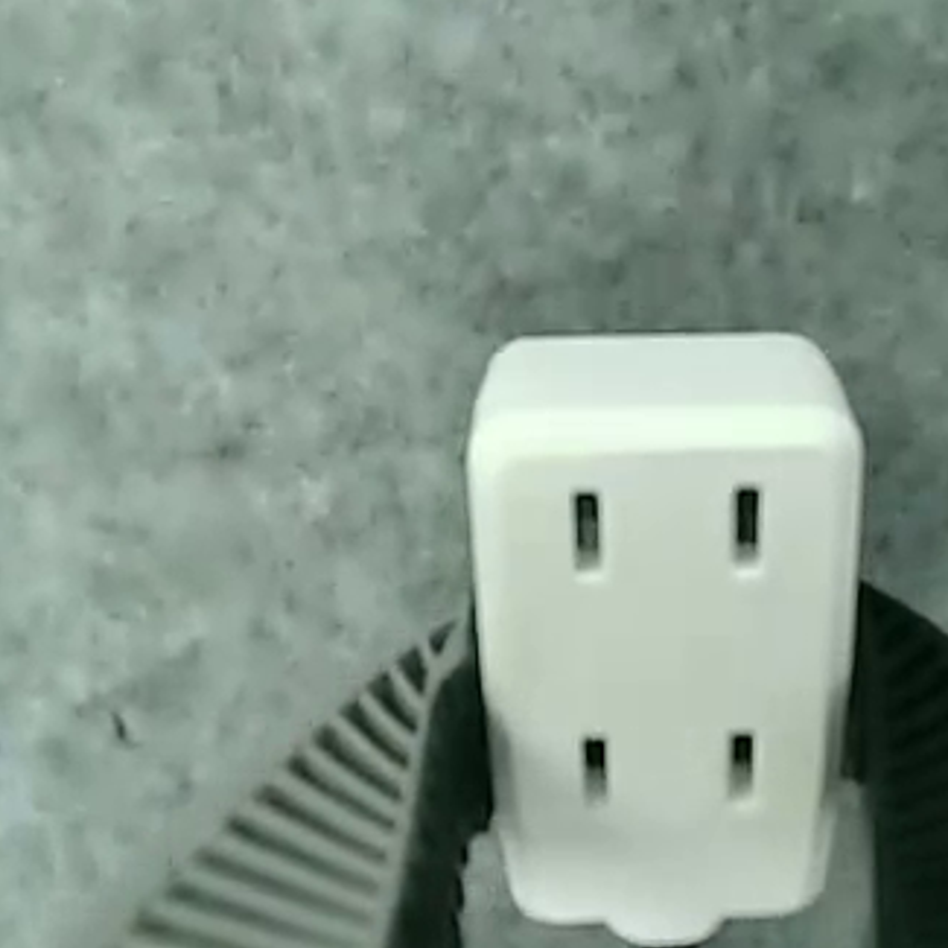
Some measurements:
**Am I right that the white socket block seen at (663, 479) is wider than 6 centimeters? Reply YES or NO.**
NO

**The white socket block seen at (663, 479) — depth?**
Approximately 0.09 meters.

